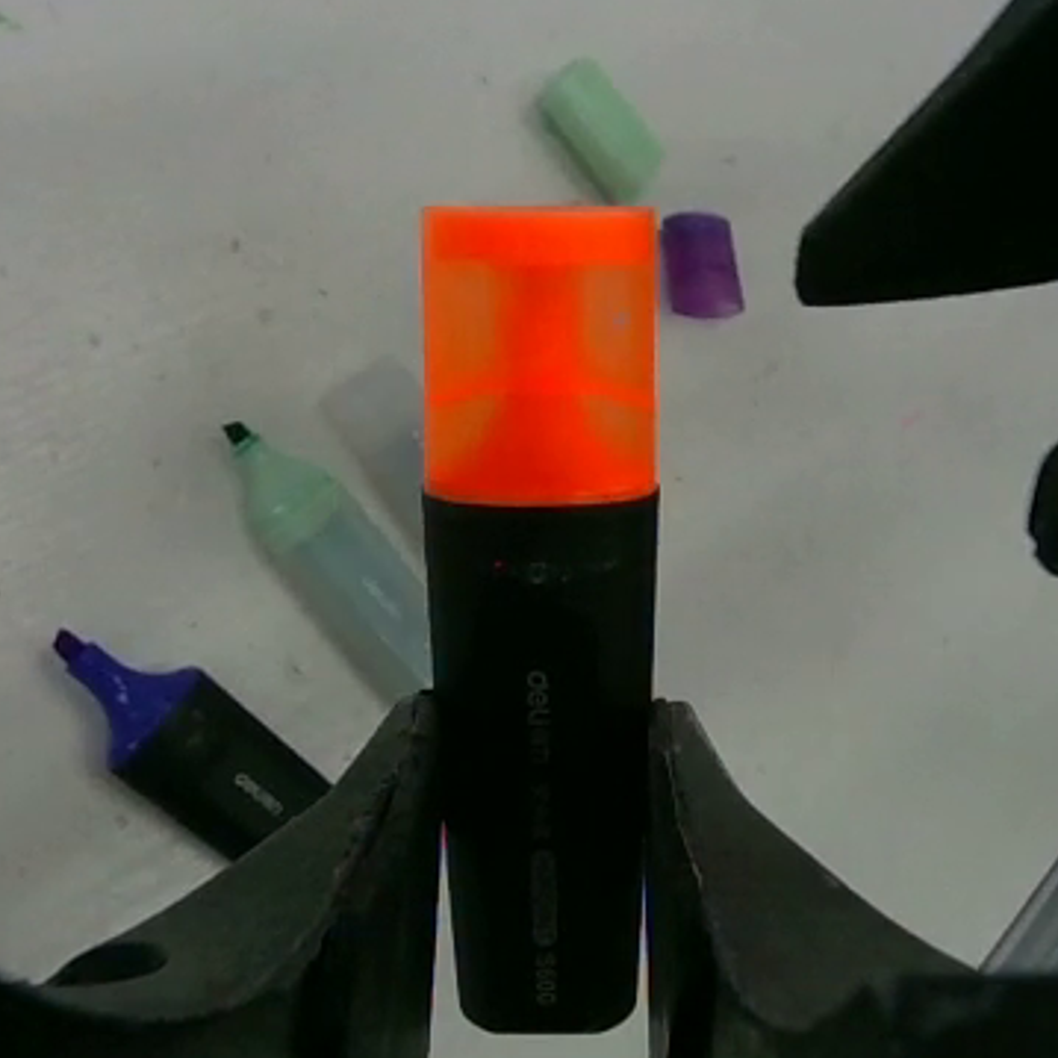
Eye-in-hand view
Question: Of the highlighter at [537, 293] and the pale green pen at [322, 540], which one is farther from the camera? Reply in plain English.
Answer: The pale green pen.

